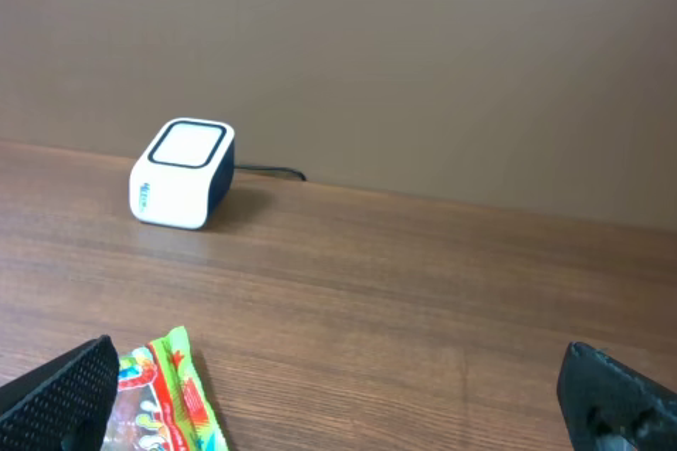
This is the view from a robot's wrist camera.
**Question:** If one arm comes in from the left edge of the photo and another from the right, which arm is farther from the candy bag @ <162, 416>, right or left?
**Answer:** right

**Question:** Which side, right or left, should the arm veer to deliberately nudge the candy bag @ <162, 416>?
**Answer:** left

